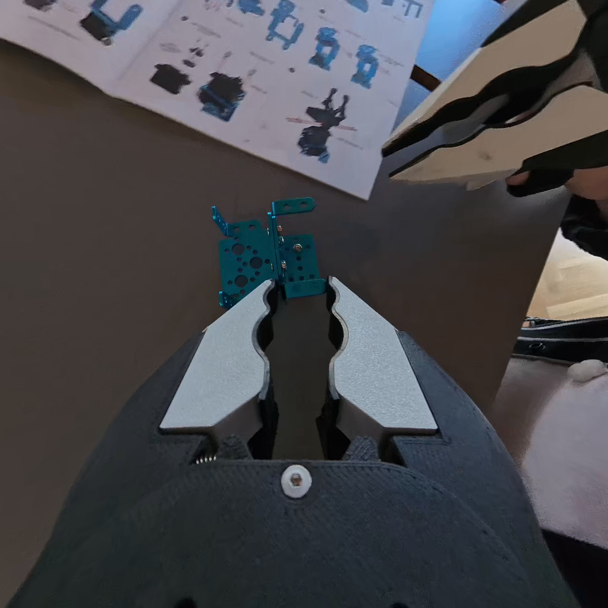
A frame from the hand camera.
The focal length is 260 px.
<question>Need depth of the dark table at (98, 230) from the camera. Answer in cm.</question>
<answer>I'd say 16.7 centimeters.</answer>
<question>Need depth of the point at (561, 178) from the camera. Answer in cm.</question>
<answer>I'd say 15.3 centimeters.</answer>
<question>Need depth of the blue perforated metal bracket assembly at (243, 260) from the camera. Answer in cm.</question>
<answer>I'd say 15.7 centimeters.</answer>
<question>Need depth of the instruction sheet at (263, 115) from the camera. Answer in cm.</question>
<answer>I'd say 20.6 centimeters.</answer>
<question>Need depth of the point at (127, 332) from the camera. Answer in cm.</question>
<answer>I'd say 15.5 centimeters.</answer>
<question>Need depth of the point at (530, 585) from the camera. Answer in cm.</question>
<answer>I'd say 4.0 centimeters.</answer>
